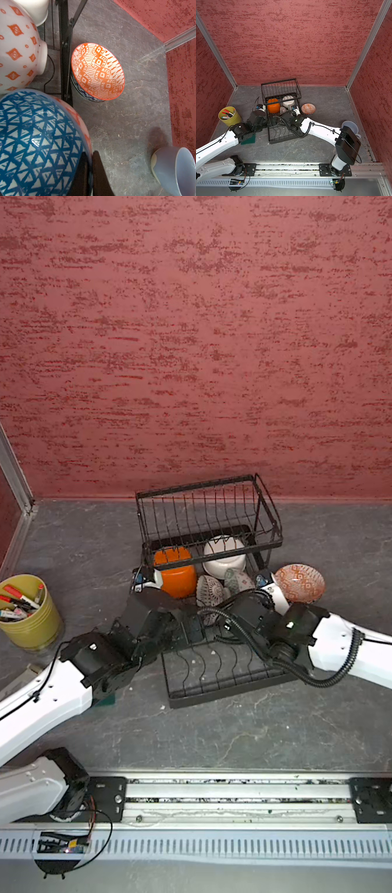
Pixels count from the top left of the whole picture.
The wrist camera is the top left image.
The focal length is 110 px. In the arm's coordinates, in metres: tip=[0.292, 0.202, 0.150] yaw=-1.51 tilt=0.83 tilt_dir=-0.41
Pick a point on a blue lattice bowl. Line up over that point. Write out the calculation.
Blue lattice bowl: at (35, 140)
Going straight down, the gripper lands at: (70, 149)
Error right in the picture ~ -0.039 m
Error up in the picture ~ 0.008 m
Picture right, in the arm's axes = (cos(yaw), sin(yaw)) = (cos(-1.51), sin(-1.51)) = (0.061, -0.998)
Picture up, in the arm's axes = (-sin(yaw), cos(yaw)) = (0.998, 0.061)
Move = error right * picture right + error up * picture up = -0.039 * (0.061, -0.998) + 0.008 * (0.998, 0.061) = (0.006, 0.039) m
Goal = tip + move = (0.292, 0.202) + (0.006, 0.039) = (0.298, 0.241) m
Length of the move = sqrt(0.006**2 + 0.039**2) = 0.039 m
Lined up already (within 0.02 m)? 0.039 >= 0.02, so no
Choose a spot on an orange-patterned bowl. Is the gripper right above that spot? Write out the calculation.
Orange-patterned bowl: at (98, 71)
Going straight down, the gripper lands at: (70, 149)
Error right in the picture ~ 0.085 m
Error up in the picture ~ 0.142 m
Picture right, in the arm's axes = (cos(yaw), sin(yaw)) = (cos(-1.51), sin(-1.51)) = (0.061, -0.998)
Picture up, in the arm's axes = (-sin(yaw), cos(yaw)) = (0.998, 0.061)
Move = error right * picture right + error up * picture up = 0.085 * (0.061, -0.998) + 0.142 * (0.998, 0.061) = (0.147, -0.076) m
Goal = tip + move = (0.292, 0.202) + (0.147, -0.076) = (0.439, 0.126) m
Length of the move = sqrt(0.147**2 + (-0.076)**2) = 0.165 m
Lined up (within 0.02 m)? 0.165 >= 0.02, so no
